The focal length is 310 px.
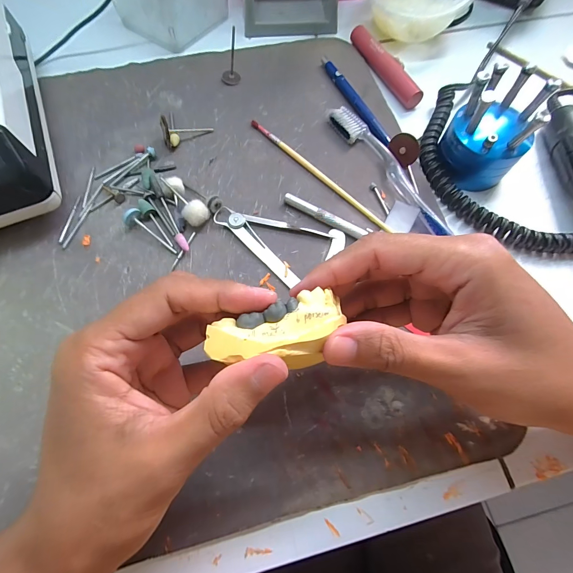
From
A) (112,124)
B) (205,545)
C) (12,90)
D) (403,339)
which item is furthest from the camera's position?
(112,124)

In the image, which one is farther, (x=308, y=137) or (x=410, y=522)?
(x=308, y=137)

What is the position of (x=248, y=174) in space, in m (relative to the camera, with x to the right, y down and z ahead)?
(-0.032, -0.093, 0.263)

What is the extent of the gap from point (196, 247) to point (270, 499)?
170mm

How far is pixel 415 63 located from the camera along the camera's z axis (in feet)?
1.05

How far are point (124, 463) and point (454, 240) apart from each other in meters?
0.15

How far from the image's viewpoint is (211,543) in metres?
0.17

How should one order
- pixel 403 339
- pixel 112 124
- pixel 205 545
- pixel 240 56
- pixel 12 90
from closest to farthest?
pixel 403 339, pixel 205 545, pixel 12 90, pixel 112 124, pixel 240 56

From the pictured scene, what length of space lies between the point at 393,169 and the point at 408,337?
17.2 centimetres

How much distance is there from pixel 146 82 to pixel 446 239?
31.2 cm

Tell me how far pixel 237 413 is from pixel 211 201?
6.62 inches

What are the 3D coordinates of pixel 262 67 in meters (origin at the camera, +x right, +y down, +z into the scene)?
(-0.024, -0.216, 0.310)

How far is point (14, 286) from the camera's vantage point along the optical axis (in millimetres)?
220

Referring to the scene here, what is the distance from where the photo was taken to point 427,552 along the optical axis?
0.34m

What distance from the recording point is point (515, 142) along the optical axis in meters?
0.22

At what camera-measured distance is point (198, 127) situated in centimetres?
28.0

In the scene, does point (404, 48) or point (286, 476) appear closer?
point (286, 476)

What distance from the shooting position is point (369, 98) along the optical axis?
29.9 centimetres

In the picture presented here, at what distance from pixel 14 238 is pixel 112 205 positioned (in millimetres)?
73

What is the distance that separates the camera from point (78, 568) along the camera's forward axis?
111 millimetres

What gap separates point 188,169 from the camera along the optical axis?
26.1 cm

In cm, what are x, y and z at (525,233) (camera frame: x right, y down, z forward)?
(17.4, -3.9, 22.9)

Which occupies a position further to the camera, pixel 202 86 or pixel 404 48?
pixel 404 48
